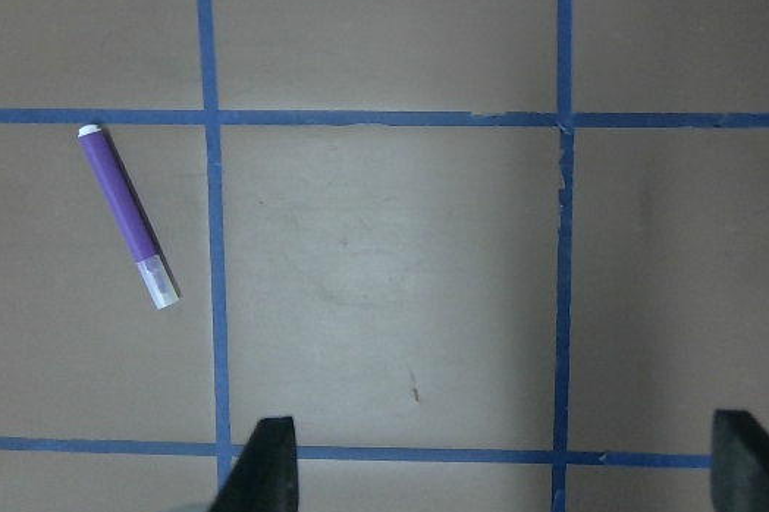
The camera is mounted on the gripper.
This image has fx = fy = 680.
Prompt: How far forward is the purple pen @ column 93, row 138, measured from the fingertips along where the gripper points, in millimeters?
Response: 308 millimeters

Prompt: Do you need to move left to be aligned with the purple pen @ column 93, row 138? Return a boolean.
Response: true

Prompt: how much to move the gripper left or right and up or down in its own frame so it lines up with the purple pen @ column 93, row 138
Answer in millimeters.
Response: 255 millimeters to the left, 54 millimeters up

